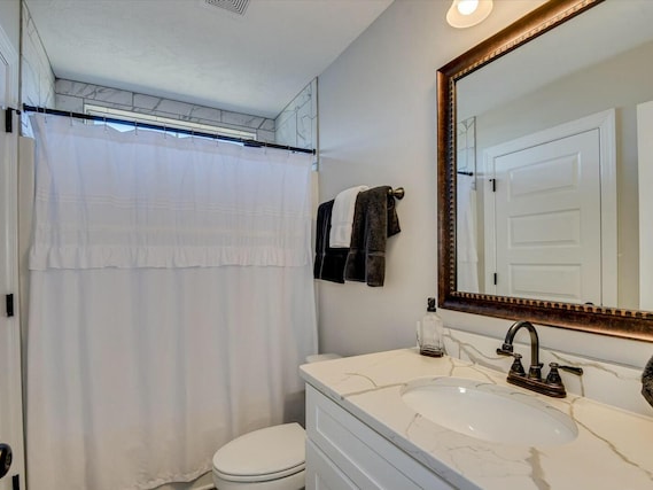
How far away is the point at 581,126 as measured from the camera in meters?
0.91

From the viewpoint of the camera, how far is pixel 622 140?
0.83 meters

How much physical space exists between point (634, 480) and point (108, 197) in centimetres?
201

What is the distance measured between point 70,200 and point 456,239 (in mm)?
1731

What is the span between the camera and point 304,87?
241 centimetres

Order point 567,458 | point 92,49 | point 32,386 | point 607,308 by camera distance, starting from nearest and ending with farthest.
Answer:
1. point 567,458
2. point 607,308
3. point 32,386
4. point 92,49

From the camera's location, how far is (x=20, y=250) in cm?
147

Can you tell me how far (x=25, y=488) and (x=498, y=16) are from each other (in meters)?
2.67

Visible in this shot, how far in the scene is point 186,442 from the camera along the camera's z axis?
1.77 meters

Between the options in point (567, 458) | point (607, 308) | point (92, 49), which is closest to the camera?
point (567, 458)

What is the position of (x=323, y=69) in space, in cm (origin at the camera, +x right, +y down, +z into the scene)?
(-2, -113, 217)

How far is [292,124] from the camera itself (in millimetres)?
2659

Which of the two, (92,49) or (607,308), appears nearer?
(607,308)

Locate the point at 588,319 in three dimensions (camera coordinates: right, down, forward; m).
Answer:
(0.68, 0.20, 0.89)

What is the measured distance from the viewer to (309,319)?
6.96 feet

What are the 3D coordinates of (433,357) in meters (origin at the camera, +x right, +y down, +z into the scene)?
(0.39, 0.41, 1.22)

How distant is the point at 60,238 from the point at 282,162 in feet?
3.95

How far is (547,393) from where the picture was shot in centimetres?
89

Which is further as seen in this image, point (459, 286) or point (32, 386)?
point (32, 386)

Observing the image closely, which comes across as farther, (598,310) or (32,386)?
(32,386)

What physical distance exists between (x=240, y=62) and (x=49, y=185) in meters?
1.26

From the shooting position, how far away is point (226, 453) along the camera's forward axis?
146cm

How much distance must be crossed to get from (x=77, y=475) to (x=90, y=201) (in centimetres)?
128
